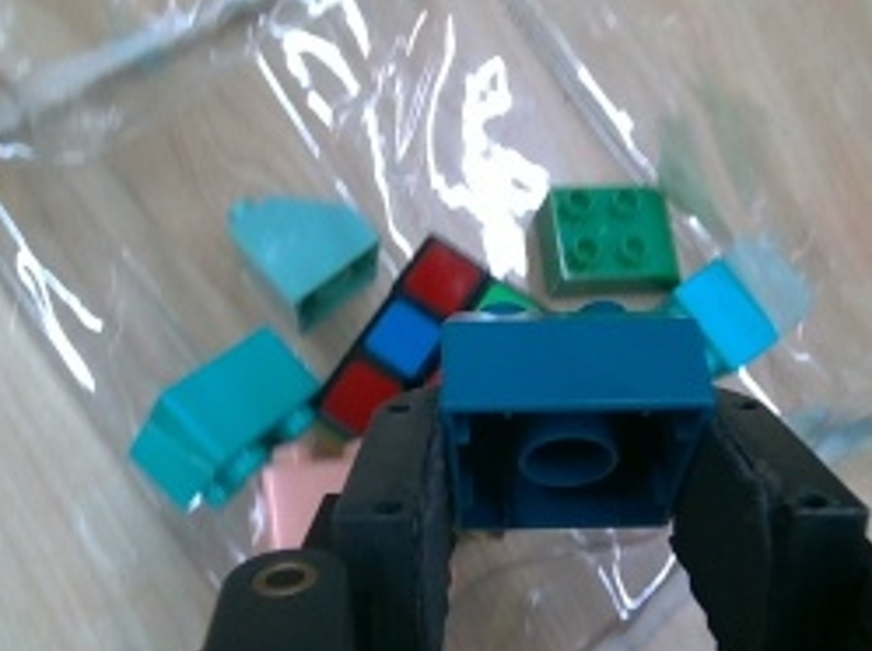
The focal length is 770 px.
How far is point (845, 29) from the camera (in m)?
0.31
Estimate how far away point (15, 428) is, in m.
0.21
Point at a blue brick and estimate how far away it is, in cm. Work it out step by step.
Pixel: (232, 411)
Opposite edges: (154, 482), (292, 358)
Size in the image = sqrt((292 - 154)^2 + (482 - 358)^2) = 186 px
Real size ≈ 4.0 cm
Depth = focal length * real size / size in the image = 770 * 4.0 / 186 = 16.6 cm
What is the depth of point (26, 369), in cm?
21.8
